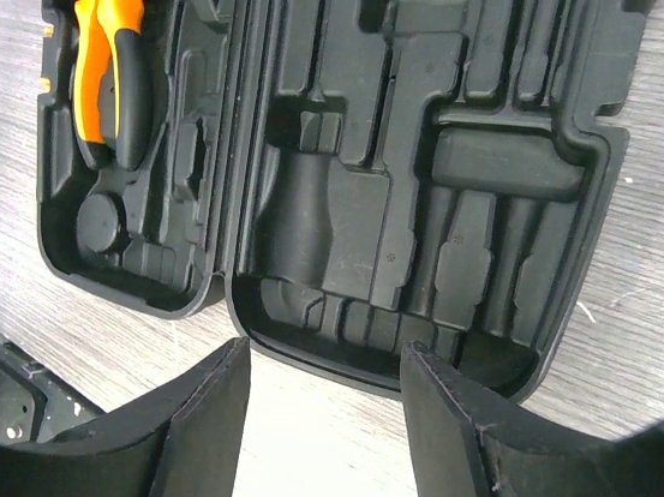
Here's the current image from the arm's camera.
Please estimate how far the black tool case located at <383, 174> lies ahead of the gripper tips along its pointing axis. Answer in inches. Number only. 2.9
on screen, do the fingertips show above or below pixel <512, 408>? above
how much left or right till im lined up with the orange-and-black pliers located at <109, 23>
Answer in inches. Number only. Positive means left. 4.4
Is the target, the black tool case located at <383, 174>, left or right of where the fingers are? right
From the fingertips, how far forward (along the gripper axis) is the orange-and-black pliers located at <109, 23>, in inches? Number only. 7.1
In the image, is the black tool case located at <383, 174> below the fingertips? no
